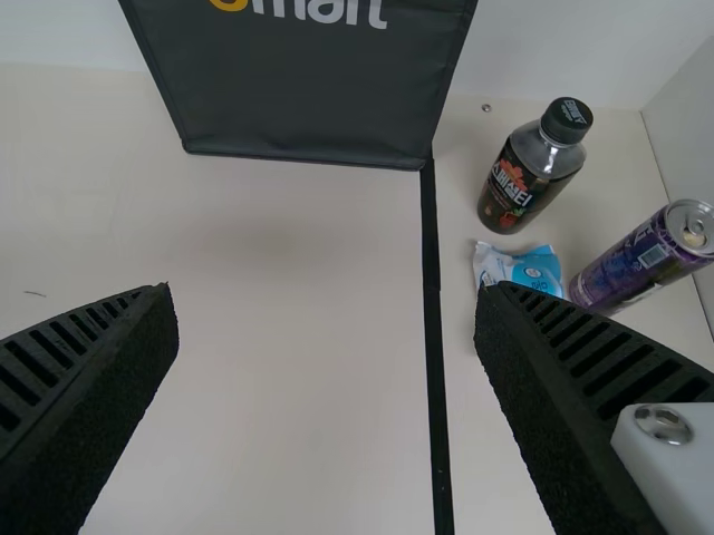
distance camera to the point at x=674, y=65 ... 54.5 cm.
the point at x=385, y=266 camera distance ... 47.8 cm.
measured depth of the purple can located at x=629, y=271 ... 39.7 cm.
